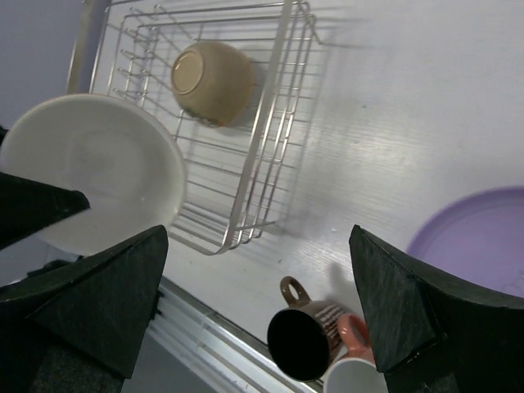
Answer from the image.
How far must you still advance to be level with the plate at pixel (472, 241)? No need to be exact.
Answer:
8 centimeters.
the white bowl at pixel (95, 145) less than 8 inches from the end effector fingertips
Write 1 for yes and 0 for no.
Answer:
1
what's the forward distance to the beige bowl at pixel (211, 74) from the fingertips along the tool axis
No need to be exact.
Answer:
28 centimeters.
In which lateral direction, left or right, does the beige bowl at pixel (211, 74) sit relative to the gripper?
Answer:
Left.
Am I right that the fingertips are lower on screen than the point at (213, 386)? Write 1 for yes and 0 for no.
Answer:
0.
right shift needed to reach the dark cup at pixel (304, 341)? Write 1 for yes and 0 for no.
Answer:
1
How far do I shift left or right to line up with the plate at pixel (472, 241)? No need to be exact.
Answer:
20 centimeters to the right.
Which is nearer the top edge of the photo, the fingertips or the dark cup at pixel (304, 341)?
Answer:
The fingertips.
